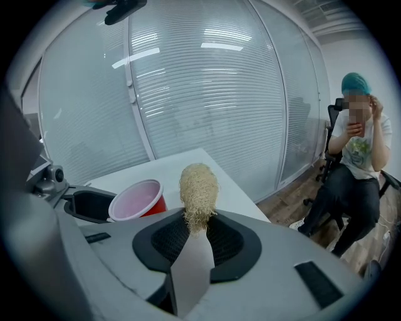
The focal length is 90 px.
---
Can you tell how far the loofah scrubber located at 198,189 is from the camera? 9.9 cm
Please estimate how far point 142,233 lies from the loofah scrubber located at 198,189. 6.5 cm
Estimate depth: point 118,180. 32.5 cm
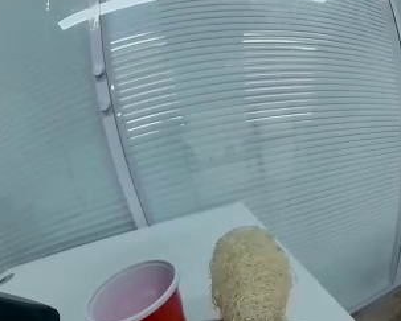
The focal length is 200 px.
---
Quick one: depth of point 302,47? 54.6 cm
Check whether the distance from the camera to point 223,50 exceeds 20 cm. yes
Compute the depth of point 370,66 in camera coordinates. 55.3 cm
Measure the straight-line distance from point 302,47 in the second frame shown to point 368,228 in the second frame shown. 72.7 cm
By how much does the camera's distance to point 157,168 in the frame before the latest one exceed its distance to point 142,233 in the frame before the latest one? 31.5 cm
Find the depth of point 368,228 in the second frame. 58.7 cm
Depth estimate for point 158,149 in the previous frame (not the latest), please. 49.2 cm
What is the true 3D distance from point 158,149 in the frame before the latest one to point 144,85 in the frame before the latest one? 34.6 cm
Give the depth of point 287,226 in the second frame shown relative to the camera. 57.2 cm
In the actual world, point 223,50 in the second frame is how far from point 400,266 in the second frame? 124.9 cm
